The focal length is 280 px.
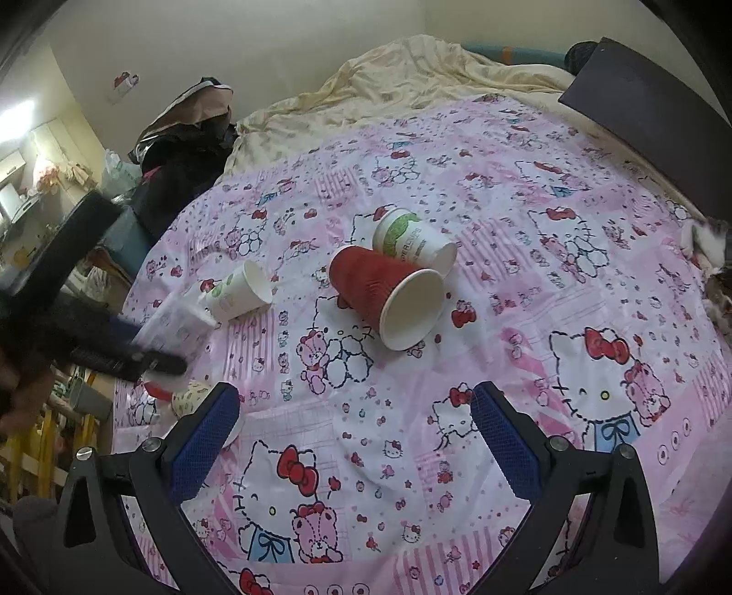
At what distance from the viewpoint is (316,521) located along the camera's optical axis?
19.5 cm

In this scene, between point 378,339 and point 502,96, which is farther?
point 502,96

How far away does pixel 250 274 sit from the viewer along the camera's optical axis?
365 mm

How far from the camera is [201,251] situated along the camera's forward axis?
54.8 centimetres

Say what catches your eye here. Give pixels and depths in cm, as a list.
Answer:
- white-and-green cup (412,240): 29.6 cm
- small white cup (240,293): 35.5 cm
- red cup (389,293): 24.4 cm

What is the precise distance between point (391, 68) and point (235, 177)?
0.949 m

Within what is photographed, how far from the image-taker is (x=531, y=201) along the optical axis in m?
0.338

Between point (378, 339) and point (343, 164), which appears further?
point (343, 164)

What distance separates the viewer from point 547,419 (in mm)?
180

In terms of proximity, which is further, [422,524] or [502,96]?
[502,96]

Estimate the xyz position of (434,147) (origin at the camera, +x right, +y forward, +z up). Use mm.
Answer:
(172, 522, 337)

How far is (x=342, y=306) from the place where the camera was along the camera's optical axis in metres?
0.357

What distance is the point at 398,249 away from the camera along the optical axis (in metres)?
0.306

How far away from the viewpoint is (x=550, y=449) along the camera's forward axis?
0.060 meters

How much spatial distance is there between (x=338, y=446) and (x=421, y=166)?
48.9 centimetres

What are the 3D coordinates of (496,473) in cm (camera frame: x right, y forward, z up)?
(11.5, 17.7, -13.7)

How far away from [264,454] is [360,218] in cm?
37.2

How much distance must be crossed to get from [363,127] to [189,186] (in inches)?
27.13
